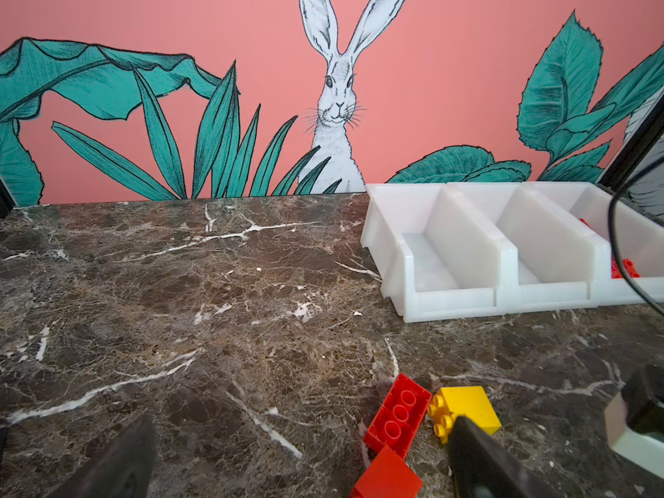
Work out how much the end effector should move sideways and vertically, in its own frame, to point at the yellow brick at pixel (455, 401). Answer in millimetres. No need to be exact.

Right: 131 millimetres, down: 125 millimetres.

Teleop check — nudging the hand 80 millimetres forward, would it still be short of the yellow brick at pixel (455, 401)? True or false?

True.

